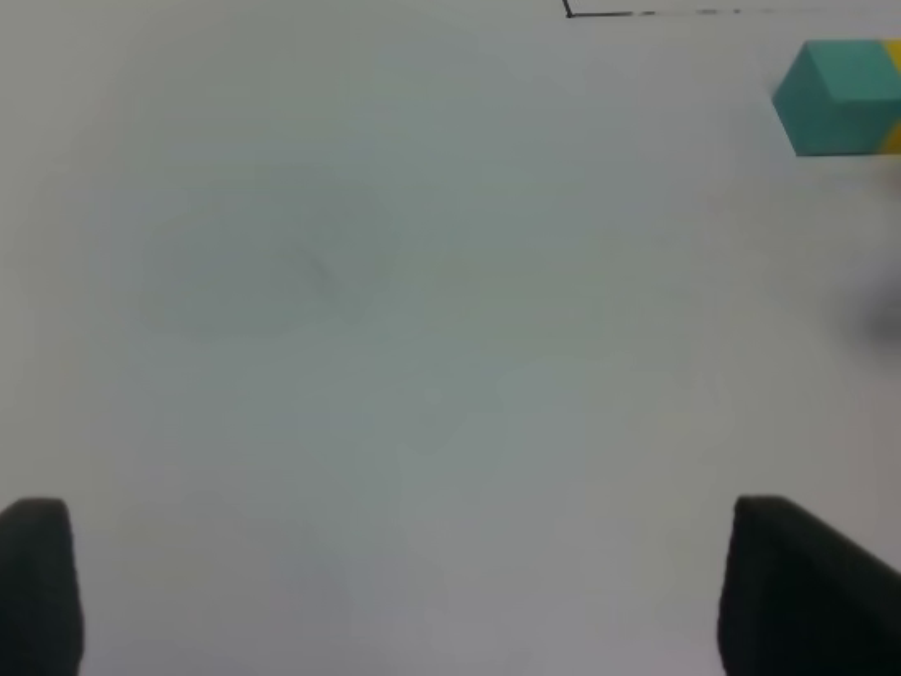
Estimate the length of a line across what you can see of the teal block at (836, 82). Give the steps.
Physical span ≈ 5.1 cm
Edge pixels: (836, 41), (836, 155)
Span in pixels = 155 − 41 = 114 px
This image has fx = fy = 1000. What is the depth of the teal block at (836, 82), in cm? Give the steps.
Depth = focal length × physical span / span in pixels = 1000 × 5.1 / 114 = 44.7 cm
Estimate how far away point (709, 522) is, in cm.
35.9
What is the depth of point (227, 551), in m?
0.34
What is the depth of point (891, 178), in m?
0.46
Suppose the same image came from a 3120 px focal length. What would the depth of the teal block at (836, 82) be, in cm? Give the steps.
Depth = focal length × physical span / span in pixels = 3120 × 5.1 / 114 = 139.6 cm
